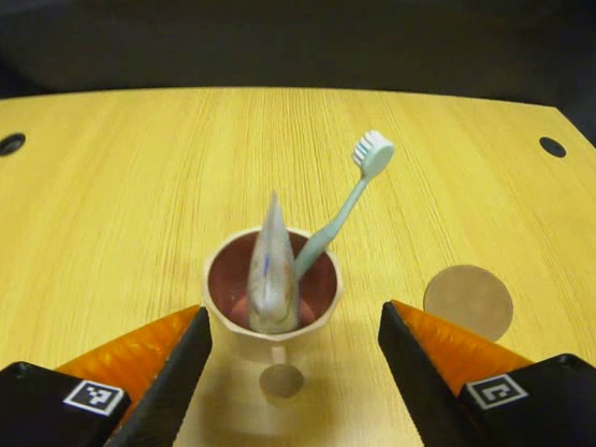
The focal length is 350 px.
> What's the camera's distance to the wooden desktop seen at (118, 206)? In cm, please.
About 30.7 cm
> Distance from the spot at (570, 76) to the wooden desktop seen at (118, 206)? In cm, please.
About 73.3 cm
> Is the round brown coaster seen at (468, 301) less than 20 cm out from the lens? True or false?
False
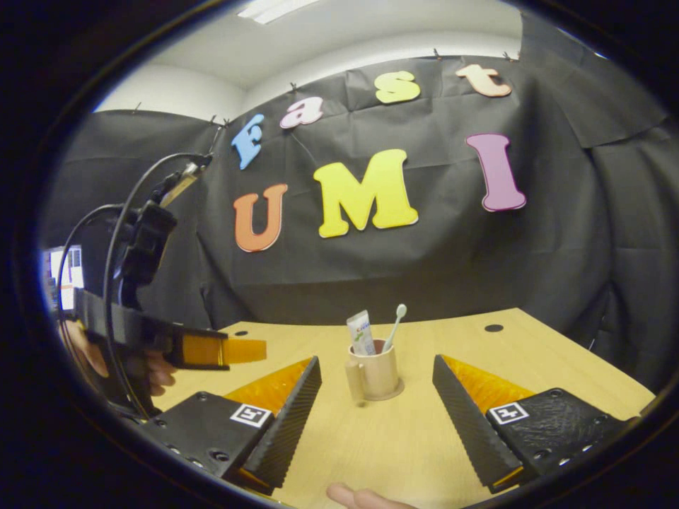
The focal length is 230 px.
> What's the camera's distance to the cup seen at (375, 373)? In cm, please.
About 29.9 cm
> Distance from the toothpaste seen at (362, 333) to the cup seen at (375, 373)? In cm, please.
About 8.0 cm
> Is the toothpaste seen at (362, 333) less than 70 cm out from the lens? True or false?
True
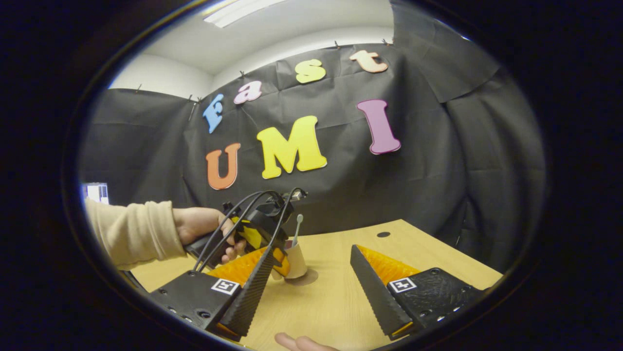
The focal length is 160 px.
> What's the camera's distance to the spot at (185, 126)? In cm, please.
About 98.6 cm
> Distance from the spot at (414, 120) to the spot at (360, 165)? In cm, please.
About 37.8 cm
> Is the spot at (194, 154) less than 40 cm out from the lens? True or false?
False
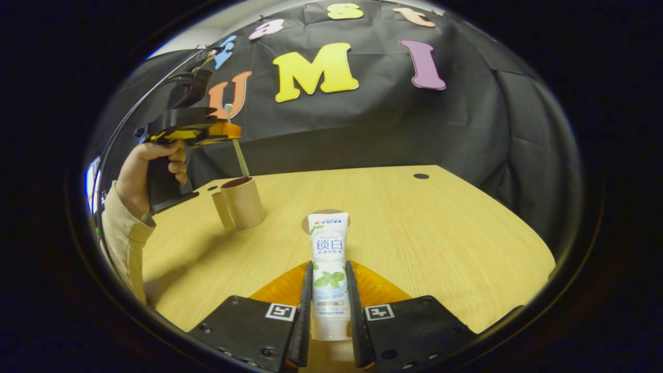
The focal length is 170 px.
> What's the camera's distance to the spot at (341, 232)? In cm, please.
About 15.1 cm
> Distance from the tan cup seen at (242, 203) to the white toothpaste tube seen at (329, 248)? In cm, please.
About 22.3 cm
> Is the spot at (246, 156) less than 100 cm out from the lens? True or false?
True
